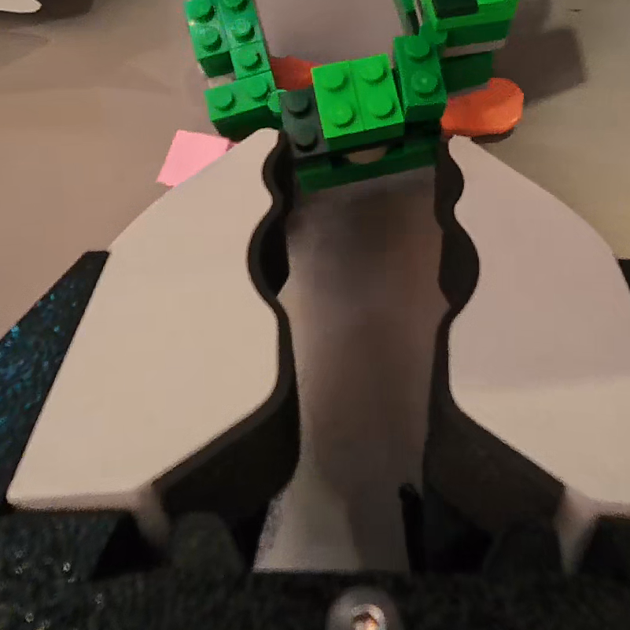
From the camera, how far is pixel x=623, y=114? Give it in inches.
5.9 inches, roughly.

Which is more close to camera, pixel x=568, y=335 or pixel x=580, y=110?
That's pixel x=568, y=335.

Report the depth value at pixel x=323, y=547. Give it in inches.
It's 6.0 inches away.

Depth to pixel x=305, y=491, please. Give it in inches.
It's roughly 6.1 inches from the lens.

